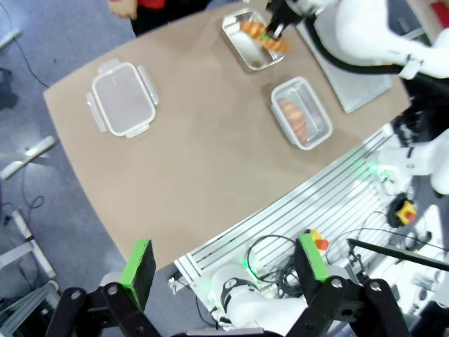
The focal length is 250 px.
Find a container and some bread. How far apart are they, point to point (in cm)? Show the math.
Container: at (297, 90), depth ≈ 71.1 cm
Bread: at (295, 117), depth ≈ 67.5 cm
Offset in the image plane ≈ 9.3 cm
Depth offset = 71.1 - 67.5 = 3.6 cm
Straight-line distance = √(offset in the image plane² + depth offset²) = √(9.3² + 3.6²) = 10.0 cm
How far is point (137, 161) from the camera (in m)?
0.63
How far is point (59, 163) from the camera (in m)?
1.31
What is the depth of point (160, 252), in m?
0.64
